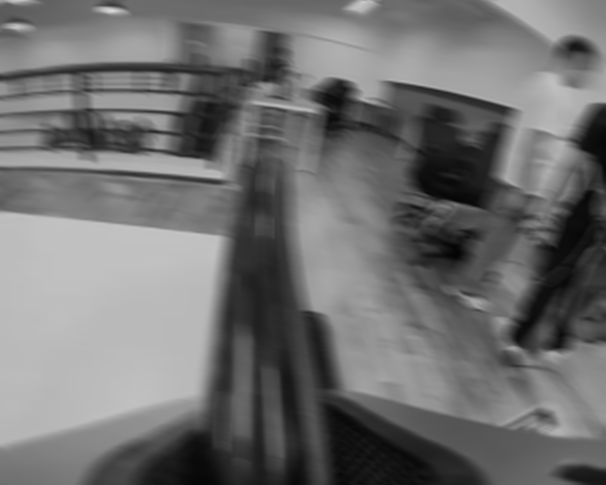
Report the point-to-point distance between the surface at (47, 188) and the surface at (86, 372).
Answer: 2.81m.
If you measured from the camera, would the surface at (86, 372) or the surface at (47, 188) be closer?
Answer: The surface at (86, 372).
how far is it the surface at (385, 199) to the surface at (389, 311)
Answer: 1.77m.
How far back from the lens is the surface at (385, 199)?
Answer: 3.03m.
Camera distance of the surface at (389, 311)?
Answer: 1.54m.
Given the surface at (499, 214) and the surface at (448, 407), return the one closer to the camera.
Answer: The surface at (448, 407).
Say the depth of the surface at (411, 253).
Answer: 2.15m.
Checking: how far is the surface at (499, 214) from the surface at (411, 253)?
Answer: 0.76m.
